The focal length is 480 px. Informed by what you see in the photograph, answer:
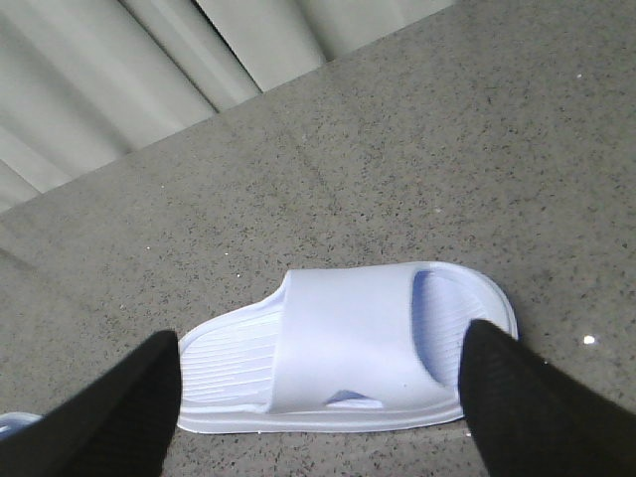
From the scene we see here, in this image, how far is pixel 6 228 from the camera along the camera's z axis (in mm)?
798

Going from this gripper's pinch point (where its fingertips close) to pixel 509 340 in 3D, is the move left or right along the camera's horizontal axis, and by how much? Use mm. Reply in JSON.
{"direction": "right", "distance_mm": 38}

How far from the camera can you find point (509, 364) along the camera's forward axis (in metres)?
0.09

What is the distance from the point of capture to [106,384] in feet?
0.29

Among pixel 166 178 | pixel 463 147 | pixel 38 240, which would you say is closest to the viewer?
pixel 463 147

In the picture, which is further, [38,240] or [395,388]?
[38,240]

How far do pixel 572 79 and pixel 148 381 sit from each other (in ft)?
1.26

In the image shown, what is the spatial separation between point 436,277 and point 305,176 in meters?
0.21

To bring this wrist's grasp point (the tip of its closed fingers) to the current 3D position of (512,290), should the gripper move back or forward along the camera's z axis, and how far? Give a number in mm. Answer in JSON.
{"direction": "forward", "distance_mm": 168}

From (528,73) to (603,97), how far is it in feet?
0.24

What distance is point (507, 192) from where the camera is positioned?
33.3 centimetres

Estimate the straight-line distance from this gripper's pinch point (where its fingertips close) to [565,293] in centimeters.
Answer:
20.2

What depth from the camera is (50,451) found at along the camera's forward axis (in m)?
0.07

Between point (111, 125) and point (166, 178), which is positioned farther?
point (111, 125)

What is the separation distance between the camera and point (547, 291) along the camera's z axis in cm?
27.5

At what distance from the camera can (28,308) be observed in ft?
1.90

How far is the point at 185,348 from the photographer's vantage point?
0.36 m

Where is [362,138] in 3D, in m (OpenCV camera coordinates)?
(0.038, -0.085, 0.461)

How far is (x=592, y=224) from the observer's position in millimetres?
287

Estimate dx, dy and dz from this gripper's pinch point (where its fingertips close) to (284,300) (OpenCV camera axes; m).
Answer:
(-0.022, 0.011, 0.167)

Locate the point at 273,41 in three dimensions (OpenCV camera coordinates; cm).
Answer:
(-5.8, -22.4, 58.6)

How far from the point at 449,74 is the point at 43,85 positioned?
0.55 meters

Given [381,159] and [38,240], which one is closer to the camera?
[381,159]

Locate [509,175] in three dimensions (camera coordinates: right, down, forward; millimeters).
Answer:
(131, -37, 342)

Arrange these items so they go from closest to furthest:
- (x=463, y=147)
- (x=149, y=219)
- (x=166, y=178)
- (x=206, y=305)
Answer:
(x=463, y=147) < (x=206, y=305) < (x=149, y=219) < (x=166, y=178)

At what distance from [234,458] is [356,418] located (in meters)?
0.09

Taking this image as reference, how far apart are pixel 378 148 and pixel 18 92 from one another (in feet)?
1.74
